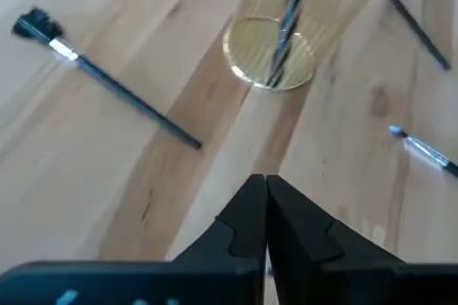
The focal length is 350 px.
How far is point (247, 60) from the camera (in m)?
0.279
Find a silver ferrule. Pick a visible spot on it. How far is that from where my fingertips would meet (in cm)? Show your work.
Where the fingertips would meet: at (270, 193), depth ≈ 11.0 cm
Silver ferrule: at (57, 45), depth ≈ 23.4 cm
Forward = object depth - fingertip depth = 23.4 - 11.0 = 12.4 cm
Right of the fingertips ≈ -13.4 cm
Down from the fingertips ≈ -8.0 cm
Total distance = √(forward² + right² + down²) = √(12.4² + (-13.4)² + (-8.0)²) = 19.9 cm
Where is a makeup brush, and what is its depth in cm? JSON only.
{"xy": [456, 171], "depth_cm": 28.5}
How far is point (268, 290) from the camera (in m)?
0.204
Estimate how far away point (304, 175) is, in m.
0.246
